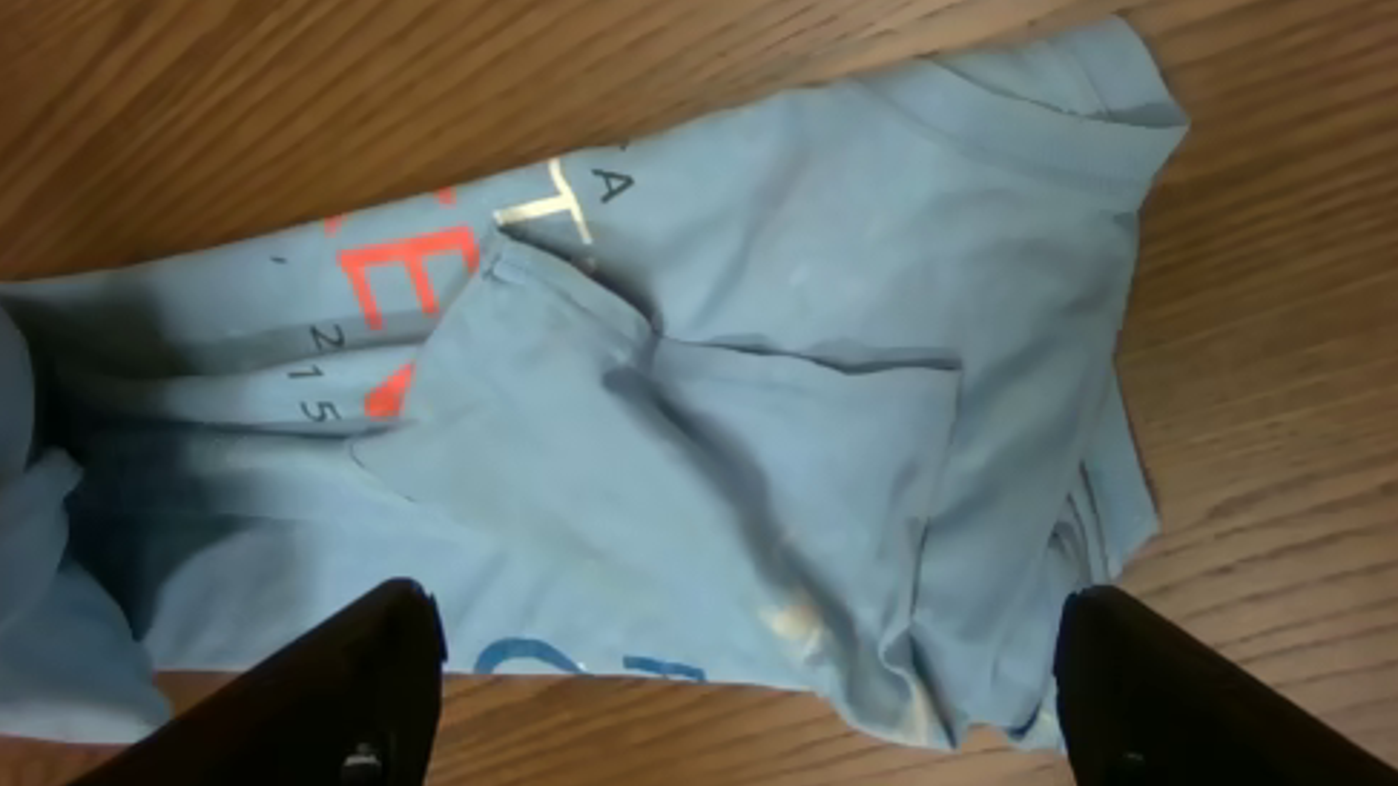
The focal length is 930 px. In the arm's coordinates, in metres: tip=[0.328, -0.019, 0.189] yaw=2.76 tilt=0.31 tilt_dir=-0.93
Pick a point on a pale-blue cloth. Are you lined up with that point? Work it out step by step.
Pale-blue cloth: pixel (676, 391)
Going straight down, the gripper lands at: (921, 253)
Offset right in the picture ≈ -0.075 m
Offset up in the picture ≈ -0.052 m
Picture right, in the arm's axes = (cos(yaw), sin(yaw)) = (cos(2.76), sin(2.76)) = (-0.928, 0.372)
Picture up, in the arm's axes = (-sin(yaw), cos(yaw)) = (-0.372, -0.928)
Move = offset right × picture right + offset up × picture up = -0.075 × (-0.928, 0.372) + (-0.052) × (-0.372, -0.928) = (0.089, 0.020) m
Target = tip + move = (0.328, -0.019) + (0.089, 0.020) = (0.417, 0.001) m
Length of the move = √(0.089² + 0.020²) = 0.091 m
Lined up (within 0.02 m)? 0.091 ≥ 0.02, so no
